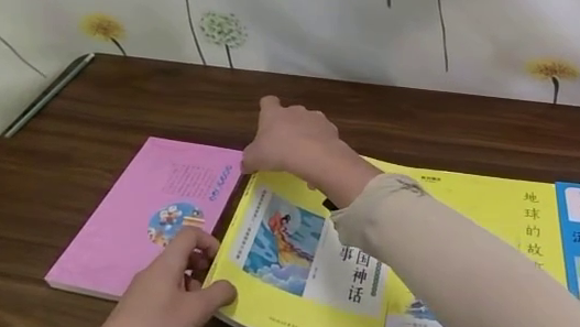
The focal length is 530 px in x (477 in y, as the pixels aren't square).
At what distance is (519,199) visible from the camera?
567mm

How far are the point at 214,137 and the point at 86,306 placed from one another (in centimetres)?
23.7

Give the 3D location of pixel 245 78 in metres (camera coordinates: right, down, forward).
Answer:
(-0.064, -0.136, 0.760)

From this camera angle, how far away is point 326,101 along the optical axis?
2.354 feet

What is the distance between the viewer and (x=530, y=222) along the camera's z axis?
0.546 meters

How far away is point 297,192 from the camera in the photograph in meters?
0.559

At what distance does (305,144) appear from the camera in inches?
16.69

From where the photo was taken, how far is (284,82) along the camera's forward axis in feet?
2.482

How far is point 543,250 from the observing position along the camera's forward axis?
1.719 feet

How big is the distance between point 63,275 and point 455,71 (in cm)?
50.9

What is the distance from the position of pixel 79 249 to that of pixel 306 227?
22.6 centimetres

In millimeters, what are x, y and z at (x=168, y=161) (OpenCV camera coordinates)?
(-140, -5, 638)

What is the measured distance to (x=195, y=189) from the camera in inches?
24.01

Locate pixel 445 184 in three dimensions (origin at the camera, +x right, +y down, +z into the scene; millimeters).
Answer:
(176, 26, 593)

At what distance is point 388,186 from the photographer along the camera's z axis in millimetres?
371
